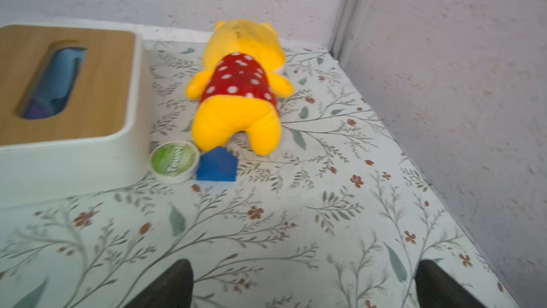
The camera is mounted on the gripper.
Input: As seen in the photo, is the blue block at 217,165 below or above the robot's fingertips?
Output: In the photo, the blue block at 217,165 is above the robot's fingertips.
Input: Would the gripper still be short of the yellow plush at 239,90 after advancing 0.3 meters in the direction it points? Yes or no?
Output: no
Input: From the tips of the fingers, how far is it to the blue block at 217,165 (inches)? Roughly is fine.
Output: My estimate: 7 inches.
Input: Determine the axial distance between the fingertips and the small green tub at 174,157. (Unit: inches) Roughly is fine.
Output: That'd be 6 inches.
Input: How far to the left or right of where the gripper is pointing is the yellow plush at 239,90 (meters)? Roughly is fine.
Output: Estimate: 0.07 meters left.
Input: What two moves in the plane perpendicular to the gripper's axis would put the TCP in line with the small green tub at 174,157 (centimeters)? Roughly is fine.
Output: Move the gripper 14 centimeters left and 3 centimeters down.
